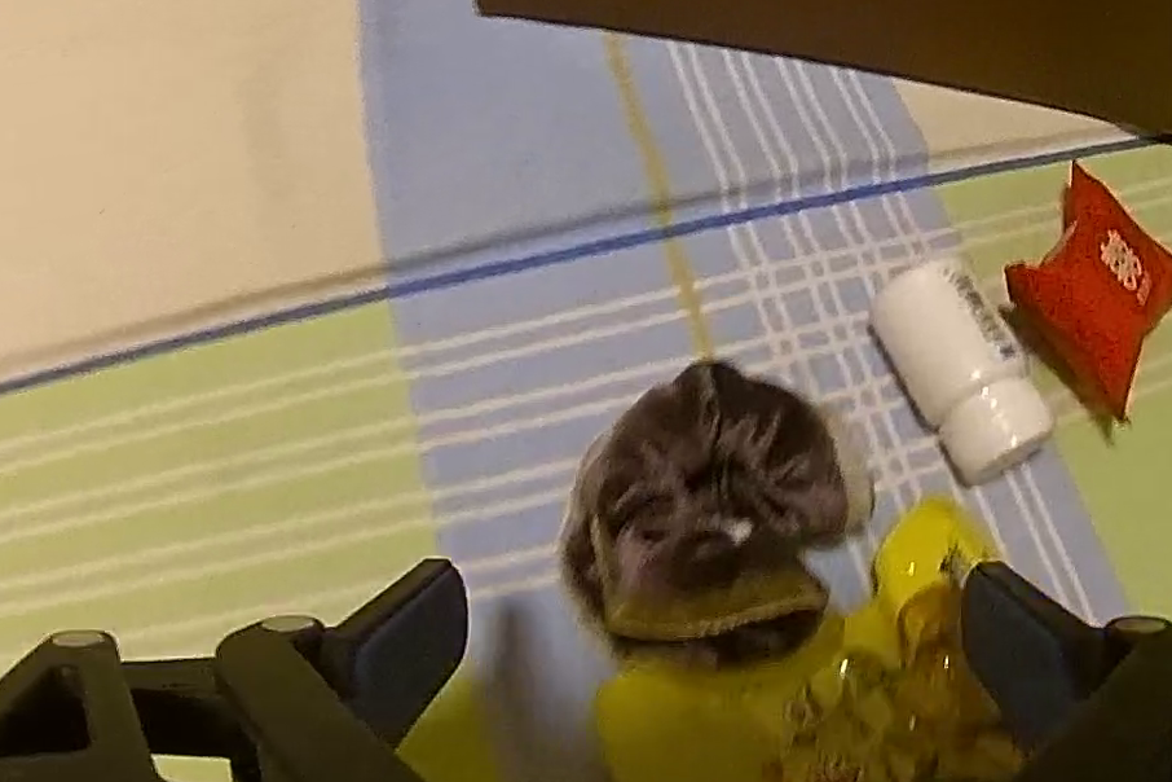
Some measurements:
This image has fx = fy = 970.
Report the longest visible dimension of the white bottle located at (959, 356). close to 4.9 cm
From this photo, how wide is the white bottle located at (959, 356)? Approximately 2.7 cm.
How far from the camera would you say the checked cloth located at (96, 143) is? 22.4 cm from the camera.
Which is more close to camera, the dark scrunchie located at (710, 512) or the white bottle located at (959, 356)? Going with the dark scrunchie.
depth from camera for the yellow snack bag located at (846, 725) About 17.9 cm from the camera.
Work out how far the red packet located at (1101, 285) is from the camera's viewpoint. Somewhere near 22.2 cm.
